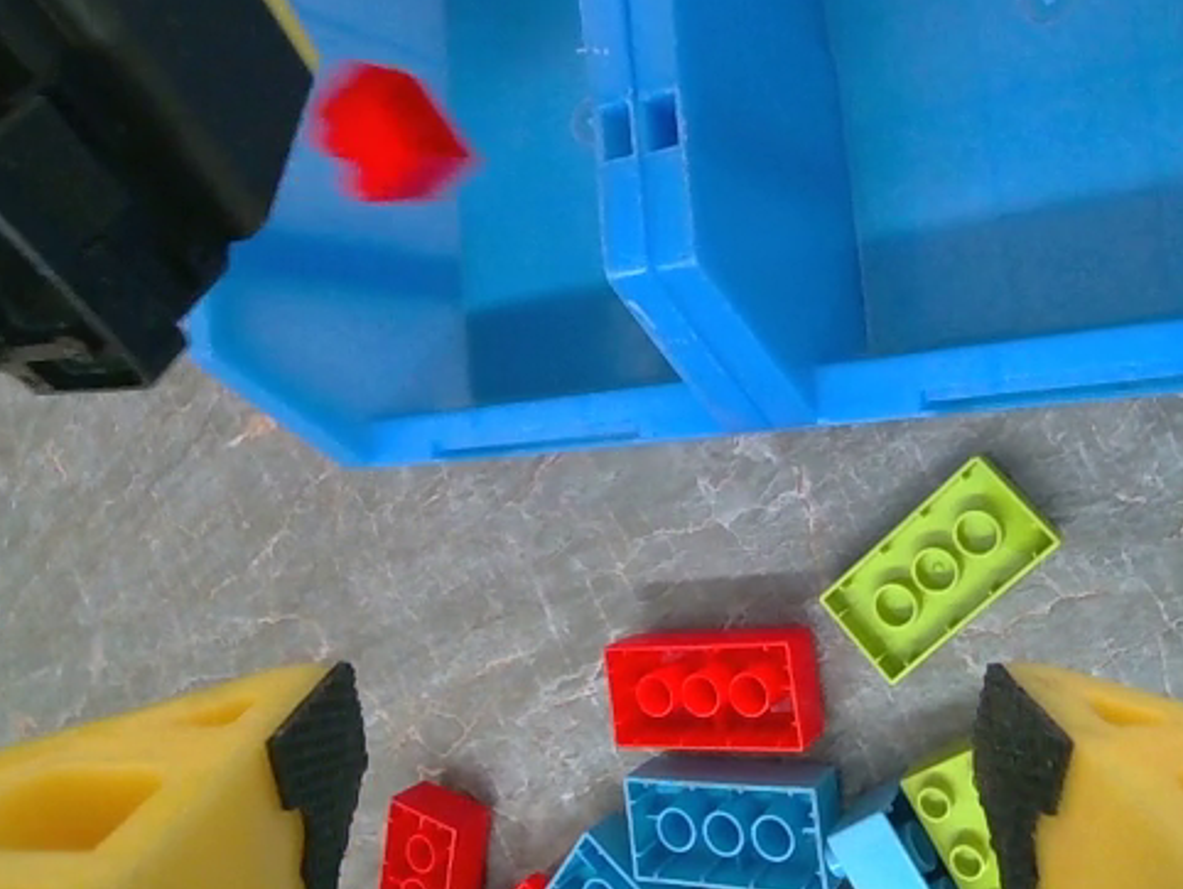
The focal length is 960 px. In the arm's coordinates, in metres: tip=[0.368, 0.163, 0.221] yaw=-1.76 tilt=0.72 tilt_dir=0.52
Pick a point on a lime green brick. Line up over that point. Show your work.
Lime green brick: at (941, 566)
Spot straight below the gripper: (1019, 514)
Gap right in the image ~ -0.022 m
Gap up in the image ~ -0.015 m
Image right, in the arm's axes = (cos(yaw), sin(yaw)) = (cos(-1.76), sin(-1.76)) = (-0.188, -0.982)
Image up, in the arm's axes = (-sin(yaw), cos(yaw)) = (0.982, -0.188)
Move = gap right * image right + gap up * image up = -0.022 * (-0.188, -0.982) + (-0.015) * (0.982, -0.188) = (-0.011, 0.024) m
New position = tip + move = (0.368, 0.163) + (-0.011, 0.024) = (0.357, 0.187) m
Distance to move = sqrt((-0.011)**2 + 0.024**2) = 0.026 m
Lined up before the move (within 0.02 m)? 0.026 >= 0.02, so no
